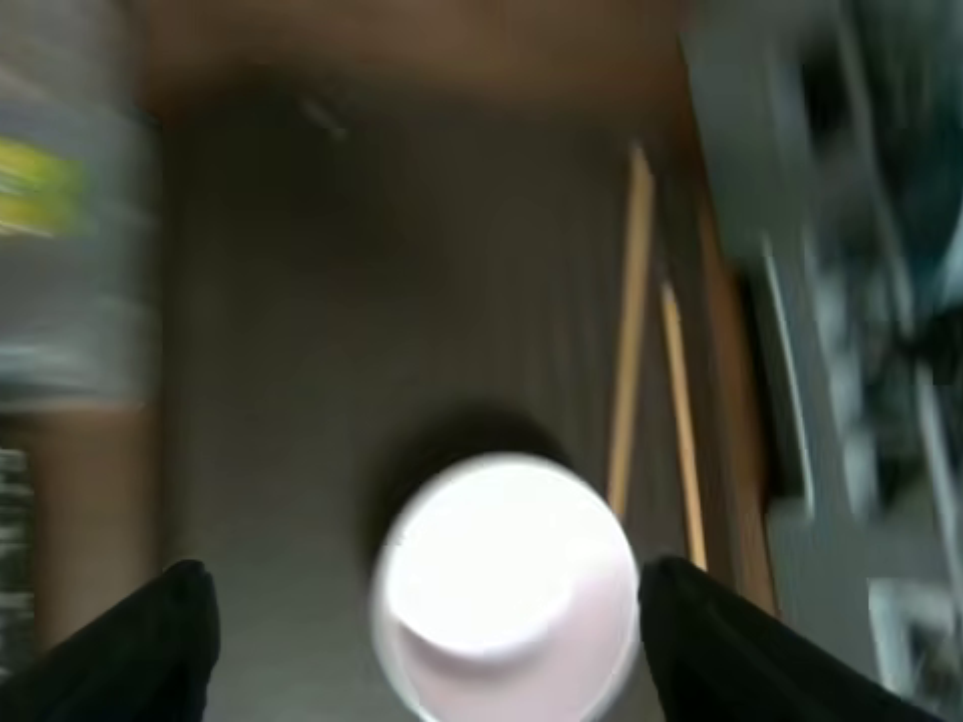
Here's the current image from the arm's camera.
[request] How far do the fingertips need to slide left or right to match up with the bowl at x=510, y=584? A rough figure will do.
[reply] right 4 cm
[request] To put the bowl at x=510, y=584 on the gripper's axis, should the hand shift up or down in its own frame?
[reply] down
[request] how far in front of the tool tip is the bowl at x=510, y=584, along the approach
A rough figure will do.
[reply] 18 cm
